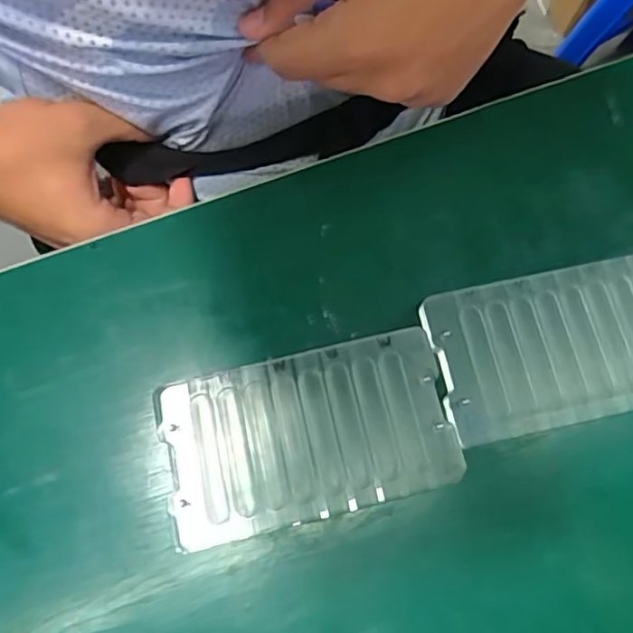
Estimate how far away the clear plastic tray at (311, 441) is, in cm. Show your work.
Opposite edges: (167, 507), (456, 433)
Real size ≈ 12.8 cm
Size in the image = √((456 - 167)² + (507 - 433)²) = 298 px
Focal length ≈ 590 px
Depth = focal length · real size / size in the image = 590 · 12.8 / 298 = 25.3 cm
